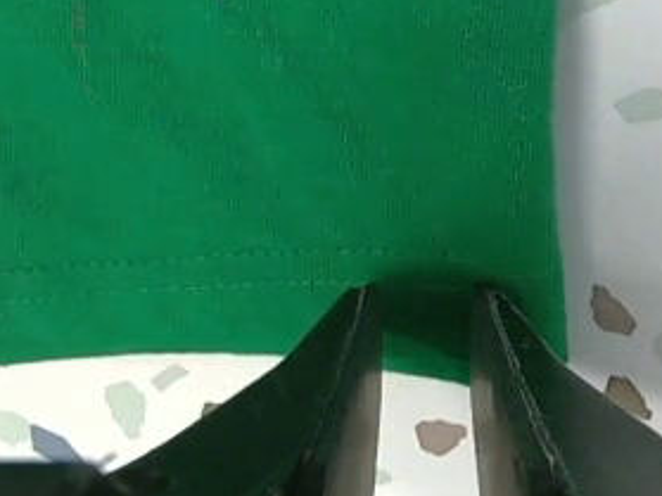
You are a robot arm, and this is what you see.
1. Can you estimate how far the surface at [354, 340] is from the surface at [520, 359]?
2.2 cm
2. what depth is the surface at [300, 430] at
8.9 cm
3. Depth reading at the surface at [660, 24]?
11.8 cm
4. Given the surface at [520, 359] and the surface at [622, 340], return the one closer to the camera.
the surface at [520, 359]
